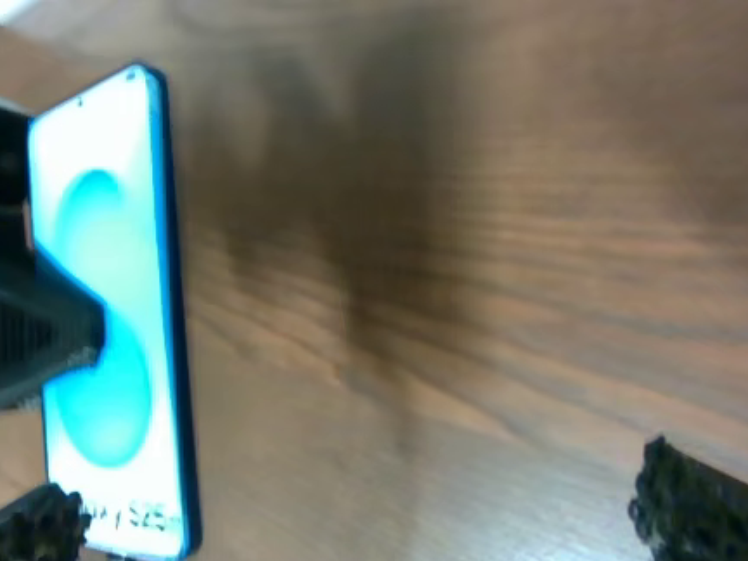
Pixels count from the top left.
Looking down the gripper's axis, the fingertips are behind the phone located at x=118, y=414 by 8 cm.
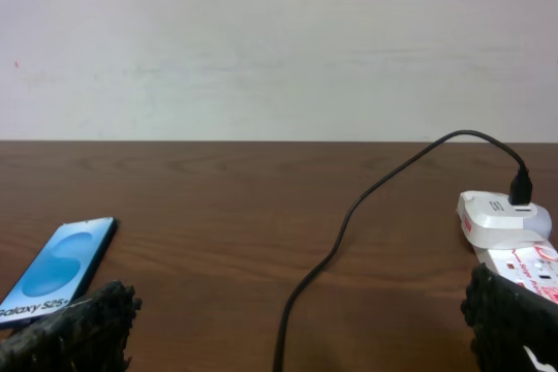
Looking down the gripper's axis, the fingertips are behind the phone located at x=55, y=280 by 19 cm.
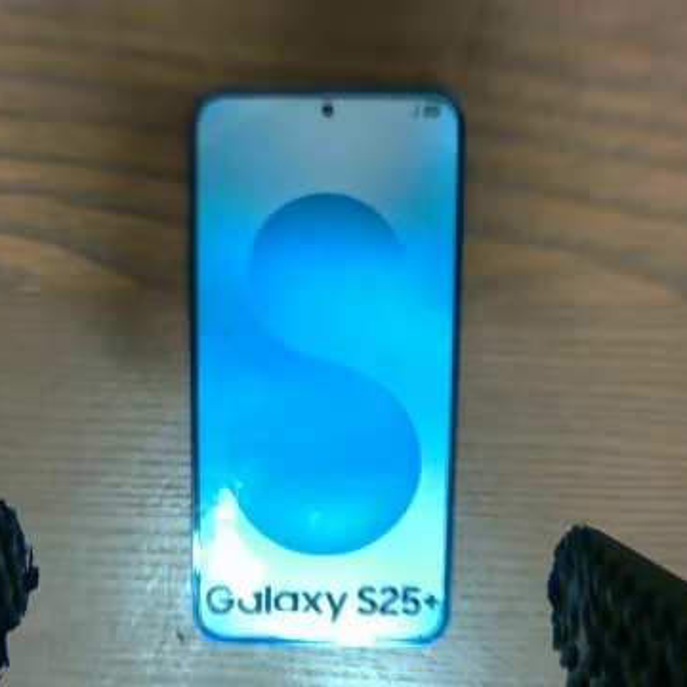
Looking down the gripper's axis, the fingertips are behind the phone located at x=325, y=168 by 10 cm.
